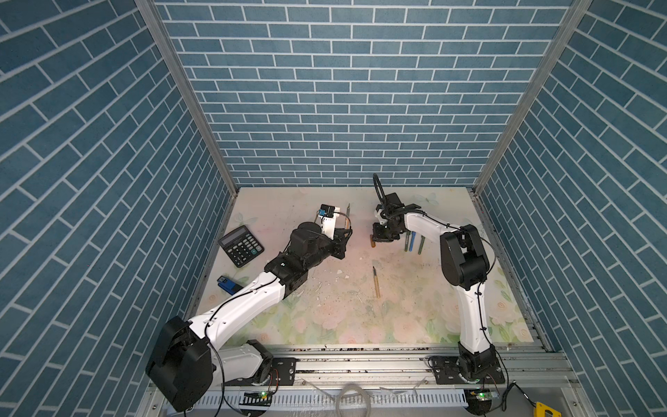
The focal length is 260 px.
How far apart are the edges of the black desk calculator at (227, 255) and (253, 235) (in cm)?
12.1
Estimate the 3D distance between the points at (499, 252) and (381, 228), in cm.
53.3
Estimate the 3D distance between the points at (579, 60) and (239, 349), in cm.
119.7
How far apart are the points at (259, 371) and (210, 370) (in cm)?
26.2
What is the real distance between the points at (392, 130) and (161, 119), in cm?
79.0
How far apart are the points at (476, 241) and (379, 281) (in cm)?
42.1
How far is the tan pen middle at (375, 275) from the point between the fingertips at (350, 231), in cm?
26.4
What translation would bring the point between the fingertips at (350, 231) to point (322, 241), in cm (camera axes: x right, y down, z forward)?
-7.4, 1.7, -9.9
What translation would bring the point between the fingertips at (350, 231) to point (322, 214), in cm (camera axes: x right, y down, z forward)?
-7.3, -5.5, -11.3
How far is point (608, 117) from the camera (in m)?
0.65
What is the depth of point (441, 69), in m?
0.85
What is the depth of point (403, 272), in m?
0.97
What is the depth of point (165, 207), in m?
0.80
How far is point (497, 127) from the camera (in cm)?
102.2
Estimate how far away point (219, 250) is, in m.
1.02
